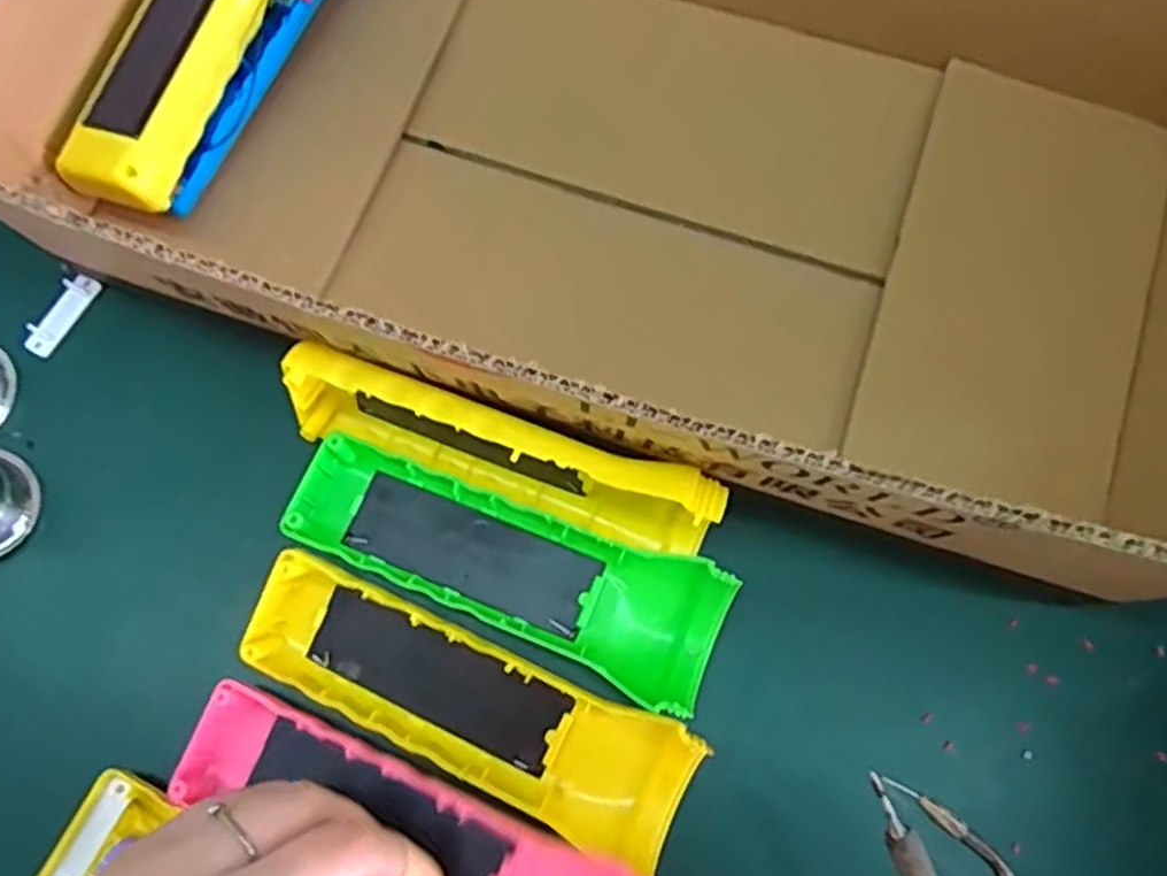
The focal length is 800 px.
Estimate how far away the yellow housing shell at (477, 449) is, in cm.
27.5
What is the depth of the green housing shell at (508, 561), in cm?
28.1
